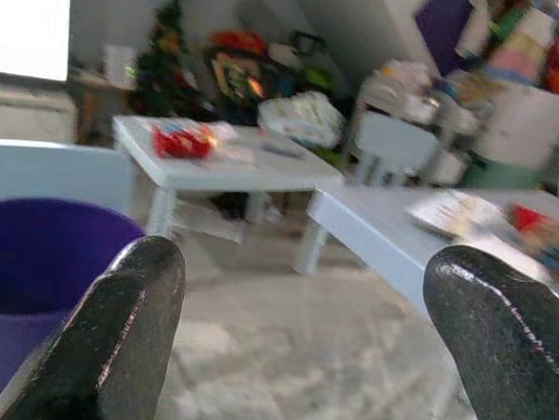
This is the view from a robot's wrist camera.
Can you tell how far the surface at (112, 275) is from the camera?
Roughly 7.6 centimetres
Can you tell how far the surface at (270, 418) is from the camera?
Roughly 109.4 centimetres
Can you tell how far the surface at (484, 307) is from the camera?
Roughly 7.8 centimetres
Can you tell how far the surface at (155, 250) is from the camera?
Roughly 8.8 centimetres
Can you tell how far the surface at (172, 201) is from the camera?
Roughly 123.5 centimetres
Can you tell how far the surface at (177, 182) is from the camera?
Roughly 118.3 centimetres
